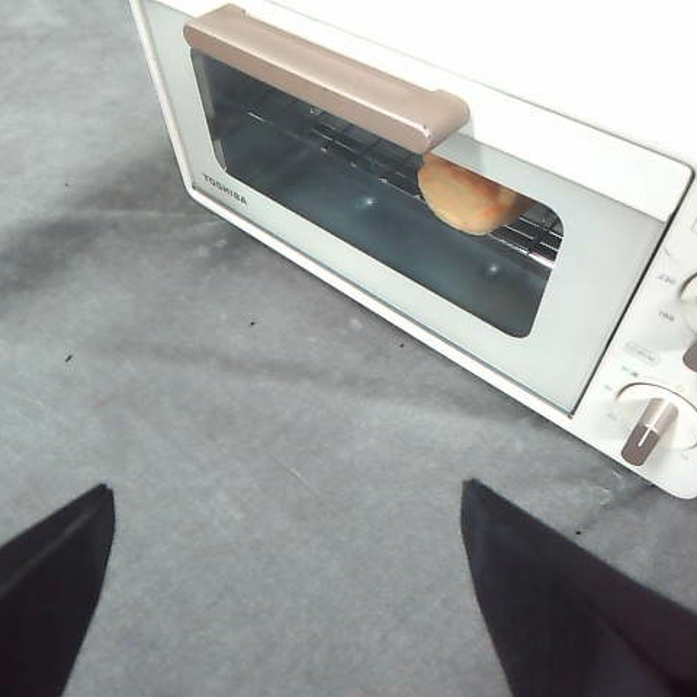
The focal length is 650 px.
The forward distance from the fingertips along the gripper's pointing direction to the oven at column 594, row 161 is 13.3 centimetres.
For a straight-on approach to the oven at column 594, row 161, shift the end effector 10.7 centimetres right and 4.9 centimetres up.
